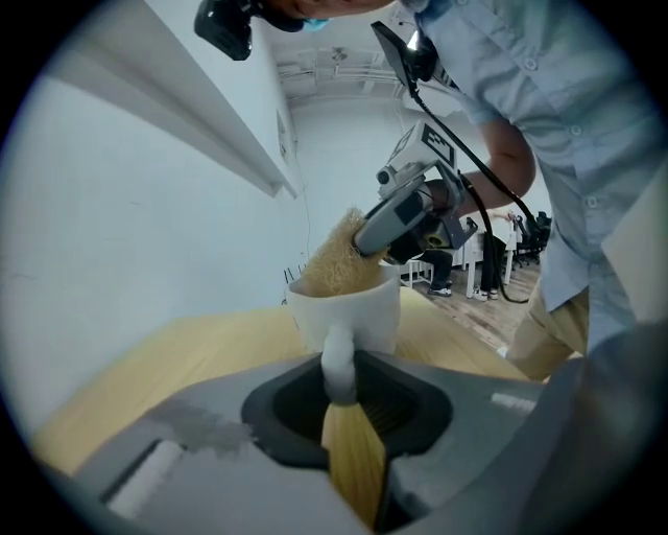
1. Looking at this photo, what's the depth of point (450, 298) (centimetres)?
132.8 centimetres.
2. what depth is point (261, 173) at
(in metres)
1.100 metres.
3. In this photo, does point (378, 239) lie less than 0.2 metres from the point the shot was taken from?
Yes.
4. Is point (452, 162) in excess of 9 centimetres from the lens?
Yes.
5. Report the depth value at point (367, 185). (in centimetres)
196.4 centimetres.
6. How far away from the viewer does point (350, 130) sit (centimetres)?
184.5 centimetres.
